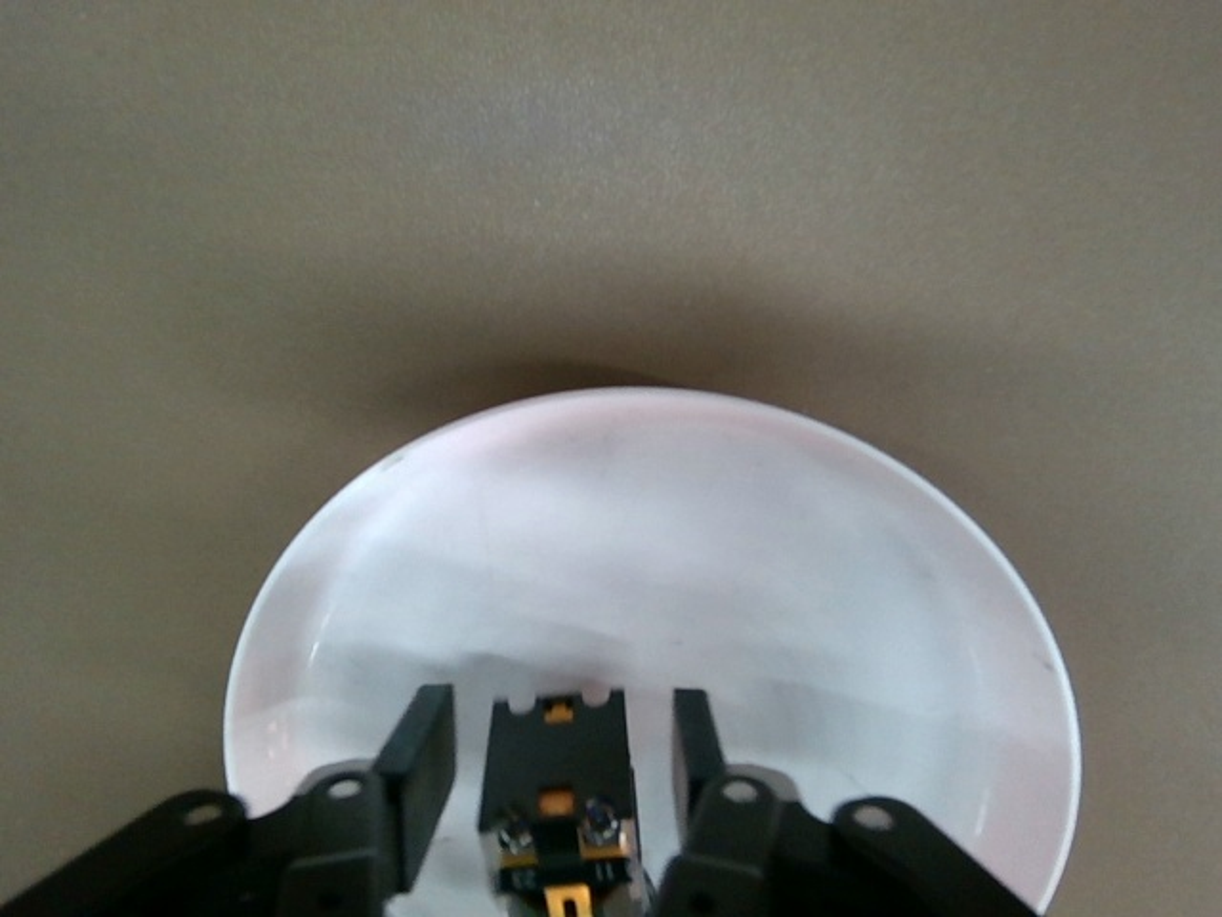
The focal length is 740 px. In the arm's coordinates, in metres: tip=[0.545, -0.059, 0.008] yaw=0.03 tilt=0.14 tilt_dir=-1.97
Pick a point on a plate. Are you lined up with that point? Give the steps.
Plate: pixel (646, 543)
Spot straight below the gripper: (567, 730)
Gap right in the picture ≈ 0.017 m
Gap up in the picture ≈ 0.042 m
Picture right, in the arm's axes = (cos(yaw), sin(yaw)) = (cos(0.03), sin(0.03)) = (1.000, 0.030)
Picture up, in the arm's axes = (-sin(yaw), cos(yaw)) = (-0.030, 1.000)
Move = gap right × picture right + gap up × picture up = 0.017 × (1.000, 0.030) + 0.042 × (-0.030, 1.000) = (0.016, 0.043) m
Target = tip + move = (0.545, -0.059) + (0.016, 0.043) = (0.561, -0.016) m
Distance to move = √(0.016² + 0.043²) = 0.046 m
Lined up (within 0.02 m)? 0.046 ≥ 0.02, so no
